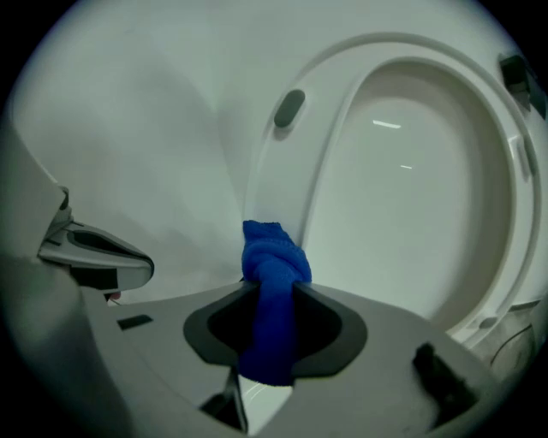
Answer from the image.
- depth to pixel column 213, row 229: 0.56 m
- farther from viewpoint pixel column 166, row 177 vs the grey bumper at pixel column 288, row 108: pixel column 166, row 177
